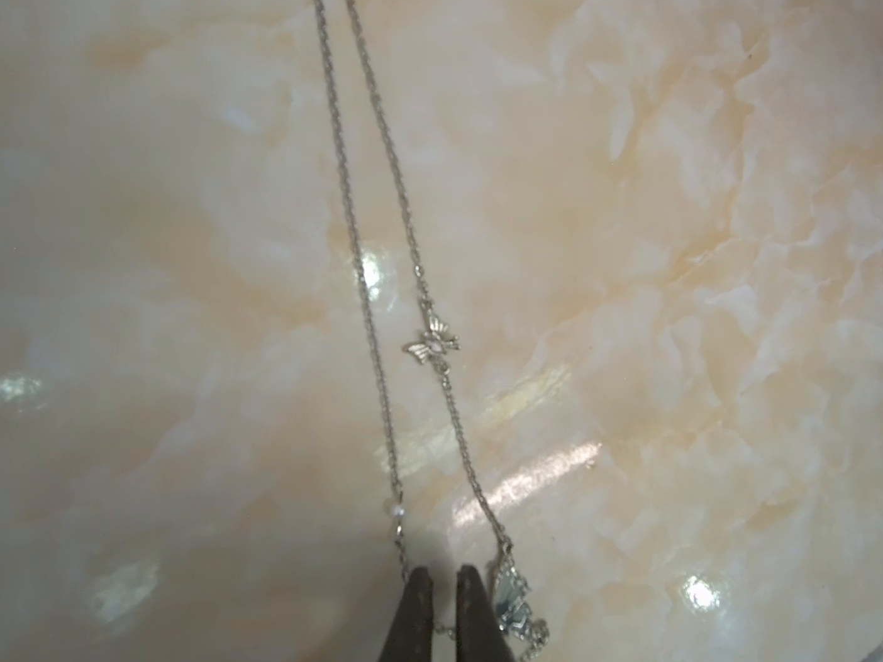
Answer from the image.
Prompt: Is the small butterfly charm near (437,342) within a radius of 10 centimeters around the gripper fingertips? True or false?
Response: True.

